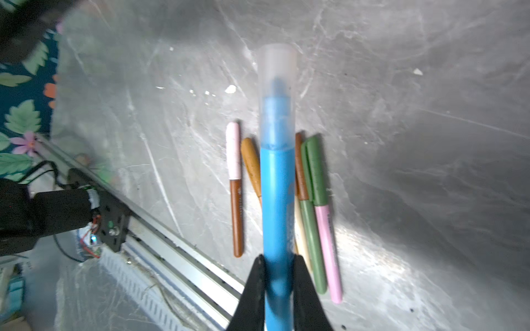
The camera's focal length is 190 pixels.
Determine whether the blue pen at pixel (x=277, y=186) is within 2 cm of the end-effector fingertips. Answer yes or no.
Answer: no
